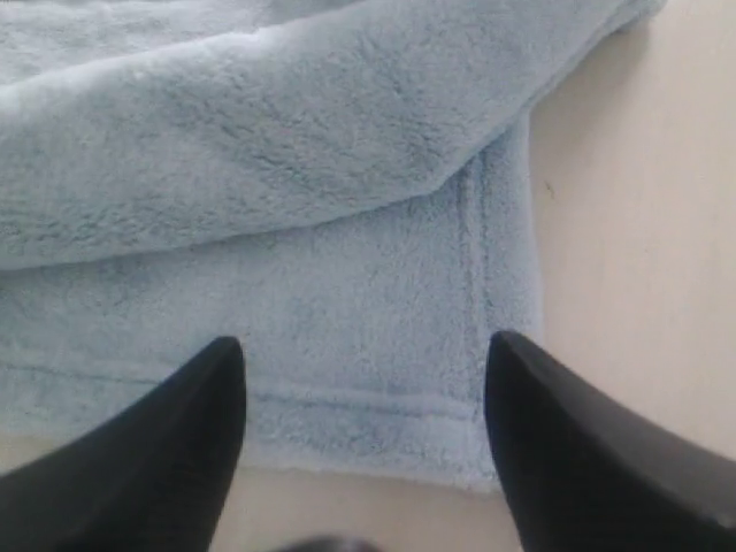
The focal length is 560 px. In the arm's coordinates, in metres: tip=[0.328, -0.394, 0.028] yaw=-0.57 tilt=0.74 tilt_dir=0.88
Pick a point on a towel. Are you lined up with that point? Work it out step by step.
Towel: pixel (292, 177)
Spot straight below the gripper: (357, 416)
Offset right in the image ≈ -0.021 m
Offset up in the image ≈ 0.058 m
Image right, in the arm's axes = (cos(yaw), sin(yaw)) = (cos(-0.57), sin(-0.57)) = (0.842, -0.540)
Image up, in the arm's axes = (-sin(yaw), cos(yaw)) = (0.540, 0.842)
Move = offset right * image right + offset up * image up = -0.021 * (0.842, -0.540) + 0.058 * (0.540, 0.842) = (0.014, 0.060) m
Target = tip + move = (0.328, -0.394) + (0.014, 0.060) = (0.342, -0.334) m
Length of the move = sqrt(0.014^2 + 0.060^2) = 0.062 m
Lined up (within 0.02 m)? 0.062 >= 0.02, so no
